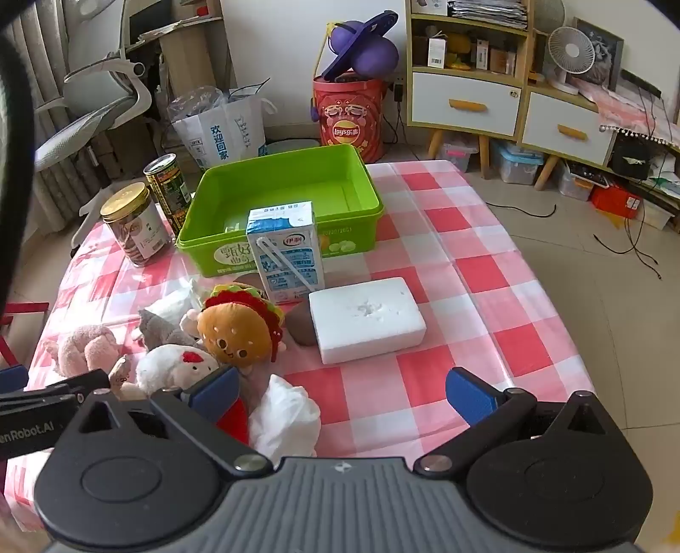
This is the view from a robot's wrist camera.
**depth of pixel <187, 56>
(Unit: mm)**
950

**Does pixel <553, 151> lie farther from the camera than pixel <572, 363>? Answer yes or no.**
yes

**What's the z-distance of pixel <164, 423> from the camera? (Unit: mm)**
72

**What distance separates pixel <161, 417> from pixel <344, 306>? (Unit: mm)**
239

**What is the depth value of pixel <161, 417>? (Unit: mm)**
72

**What distance is pixel <517, 508> from the camera at? (Unit: mm)**
39

